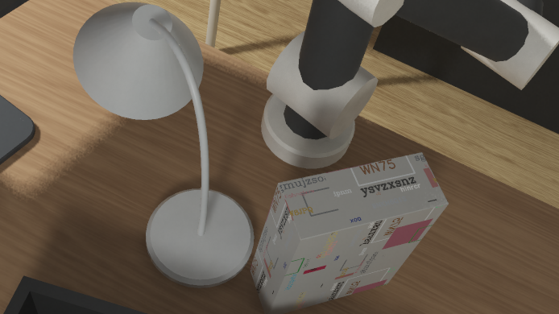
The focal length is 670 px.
What's the z-distance of the surface at (293, 88) from the camera?
=> 825 millimeters
Estimate the distance between the camera and the box at (343, 231).
=> 633 millimeters
Can you see whether the surface at (440, 237) or the surface at (434, 120) is farther from the camera?
=> the surface at (434, 120)
is the surface at (26, 12) more distant from the lens than the surface at (90, 212)
(Y/N)
=> Y
what is distance of the surface at (383, 225) to the camera
=> 654 millimeters
What distance is the surface at (167, 288) from the camera at?
=> 786 millimeters
Taking depth into account, what's the distance between the surface at (293, 88) and the box at (343, 231)?
=> 249 millimeters
